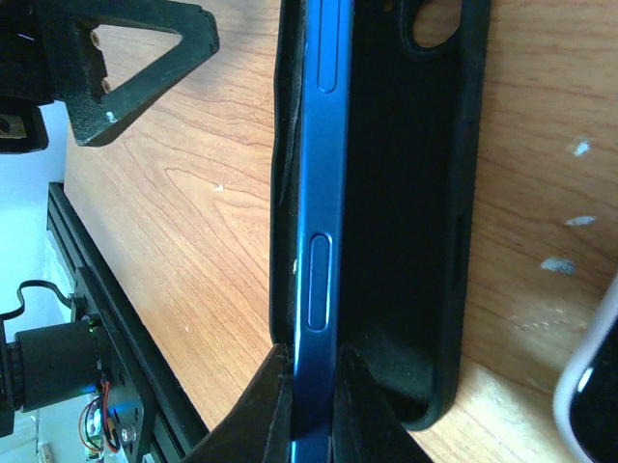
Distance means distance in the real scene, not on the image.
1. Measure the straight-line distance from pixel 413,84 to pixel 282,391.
~89mm
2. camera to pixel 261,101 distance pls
~169mm
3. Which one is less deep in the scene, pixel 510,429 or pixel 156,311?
pixel 510,429
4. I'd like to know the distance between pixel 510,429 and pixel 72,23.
~209mm
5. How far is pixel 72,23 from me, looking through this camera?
~152mm
